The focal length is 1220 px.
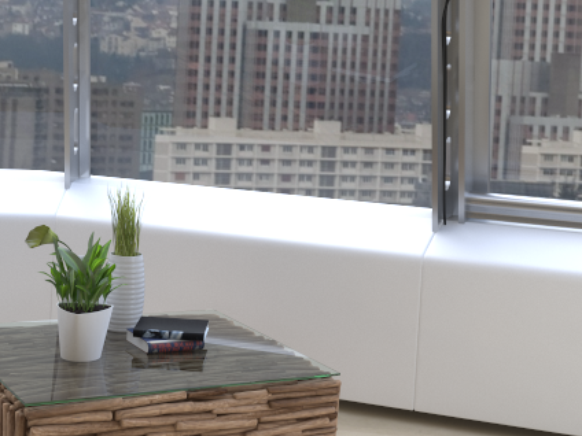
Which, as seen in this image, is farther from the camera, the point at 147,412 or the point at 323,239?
the point at 323,239

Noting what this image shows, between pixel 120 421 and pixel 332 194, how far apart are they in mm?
2033

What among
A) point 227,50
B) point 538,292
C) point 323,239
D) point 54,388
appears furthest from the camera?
point 227,50

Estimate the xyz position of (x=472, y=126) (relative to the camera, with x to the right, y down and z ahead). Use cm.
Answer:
(71, -36, 475)

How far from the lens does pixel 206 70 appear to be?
16.8 ft

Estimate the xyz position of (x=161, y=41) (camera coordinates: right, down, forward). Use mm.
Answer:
(-553, -750, 5135)

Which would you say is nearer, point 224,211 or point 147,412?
point 147,412

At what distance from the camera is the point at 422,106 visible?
15.9 feet

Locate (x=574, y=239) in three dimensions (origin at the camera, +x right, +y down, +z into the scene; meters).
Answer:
(1.06, 0.08, 4.59)

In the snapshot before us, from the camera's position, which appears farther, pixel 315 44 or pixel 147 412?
pixel 315 44

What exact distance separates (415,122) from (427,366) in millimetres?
987

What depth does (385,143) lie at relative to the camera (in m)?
4.98

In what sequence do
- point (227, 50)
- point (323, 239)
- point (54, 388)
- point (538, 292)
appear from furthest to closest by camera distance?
point (227, 50), point (323, 239), point (538, 292), point (54, 388)

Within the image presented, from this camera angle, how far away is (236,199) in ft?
16.6

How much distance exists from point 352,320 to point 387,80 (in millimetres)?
973

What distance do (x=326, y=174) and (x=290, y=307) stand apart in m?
0.68

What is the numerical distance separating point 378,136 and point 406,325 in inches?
32.9

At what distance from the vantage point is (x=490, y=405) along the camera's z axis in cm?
451

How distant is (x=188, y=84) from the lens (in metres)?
5.17

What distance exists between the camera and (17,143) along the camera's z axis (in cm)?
542

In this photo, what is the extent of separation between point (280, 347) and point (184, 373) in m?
0.45

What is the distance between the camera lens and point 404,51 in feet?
15.7

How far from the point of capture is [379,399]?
4647 mm
